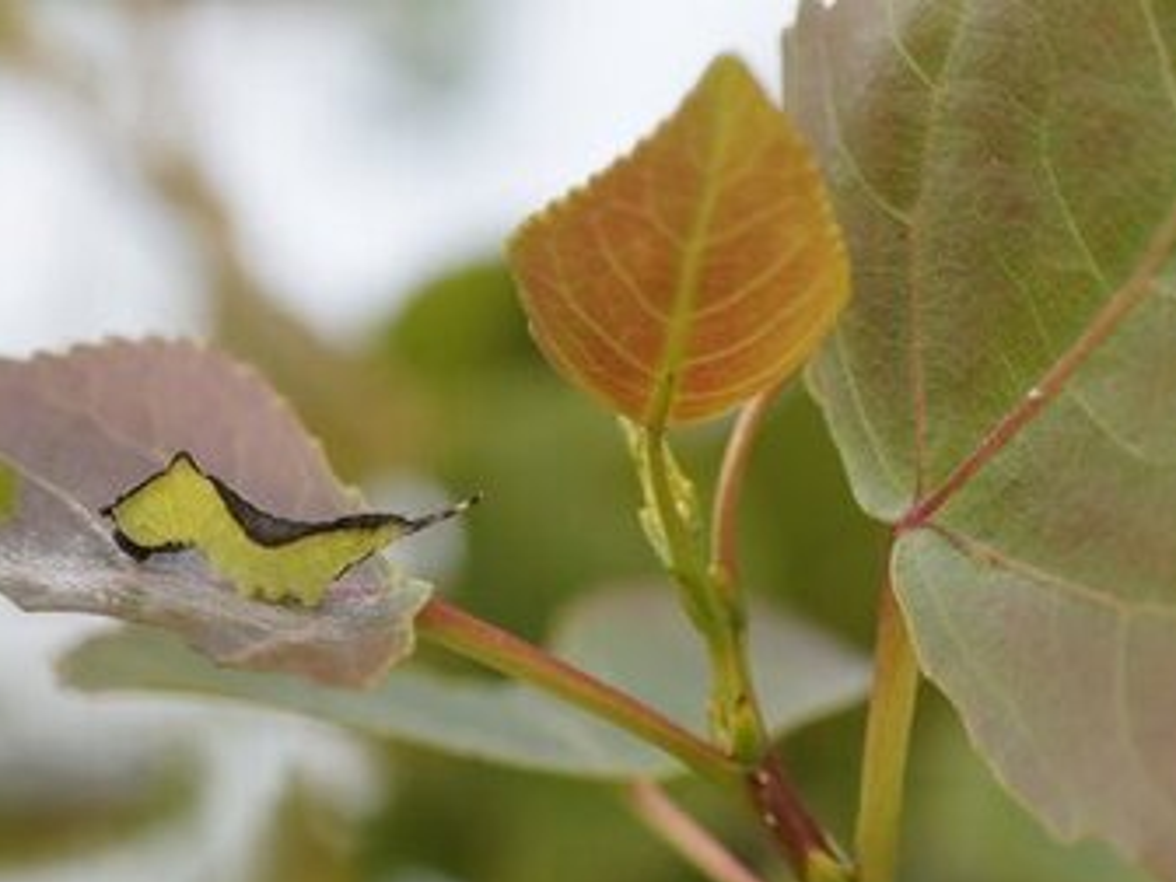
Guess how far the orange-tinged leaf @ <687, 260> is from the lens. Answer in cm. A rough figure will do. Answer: 24 cm
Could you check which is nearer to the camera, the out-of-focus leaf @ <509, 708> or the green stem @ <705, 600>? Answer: the green stem
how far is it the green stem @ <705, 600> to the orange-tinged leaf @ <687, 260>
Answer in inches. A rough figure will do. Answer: 1 in
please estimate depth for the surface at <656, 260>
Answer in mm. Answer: 239 mm
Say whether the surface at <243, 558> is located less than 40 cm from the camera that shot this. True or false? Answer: true
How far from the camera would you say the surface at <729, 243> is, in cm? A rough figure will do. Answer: 24 cm
